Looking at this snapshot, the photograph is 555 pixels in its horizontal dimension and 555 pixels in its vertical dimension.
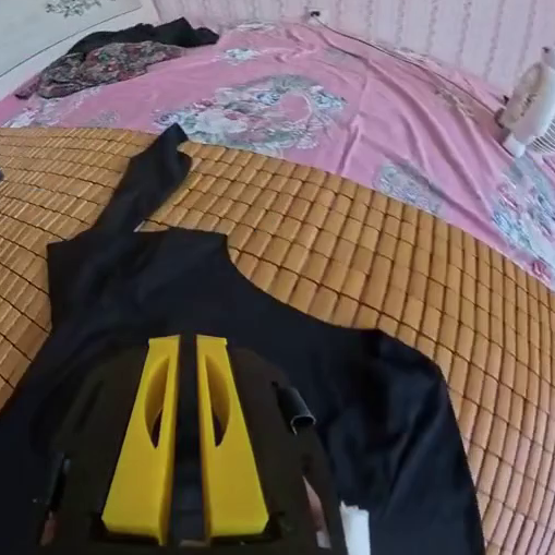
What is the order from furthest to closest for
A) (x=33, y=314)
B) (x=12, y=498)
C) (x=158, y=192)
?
(x=158, y=192) > (x=33, y=314) > (x=12, y=498)

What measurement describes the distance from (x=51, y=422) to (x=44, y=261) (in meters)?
0.231

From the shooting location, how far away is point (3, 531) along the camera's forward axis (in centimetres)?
13.7

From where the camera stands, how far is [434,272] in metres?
0.377

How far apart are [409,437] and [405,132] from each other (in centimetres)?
56.2

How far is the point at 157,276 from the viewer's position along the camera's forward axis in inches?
12.92

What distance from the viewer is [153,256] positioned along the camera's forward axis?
34.2cm

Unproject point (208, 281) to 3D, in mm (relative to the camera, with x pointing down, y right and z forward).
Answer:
(4, -75, 334)

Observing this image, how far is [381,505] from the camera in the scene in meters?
0.217

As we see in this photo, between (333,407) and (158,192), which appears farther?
(158,192)

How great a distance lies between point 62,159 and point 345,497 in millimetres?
690

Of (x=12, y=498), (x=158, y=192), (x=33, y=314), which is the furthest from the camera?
(x=158, y=192)

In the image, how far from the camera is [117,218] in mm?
379

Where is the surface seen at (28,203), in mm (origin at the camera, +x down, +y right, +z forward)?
(-153, -414, 406)

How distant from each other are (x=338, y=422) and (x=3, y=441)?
344 mm

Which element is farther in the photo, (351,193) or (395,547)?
(351,193)

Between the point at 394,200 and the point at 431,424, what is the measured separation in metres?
0.307

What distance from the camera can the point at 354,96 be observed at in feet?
2.186

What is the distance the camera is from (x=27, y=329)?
273 mm

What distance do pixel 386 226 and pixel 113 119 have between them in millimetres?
588

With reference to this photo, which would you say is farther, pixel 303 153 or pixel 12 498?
pixel 303 153

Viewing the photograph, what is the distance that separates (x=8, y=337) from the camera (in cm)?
26.2

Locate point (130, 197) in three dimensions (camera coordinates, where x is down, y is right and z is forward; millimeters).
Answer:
(-123, -205, 403)
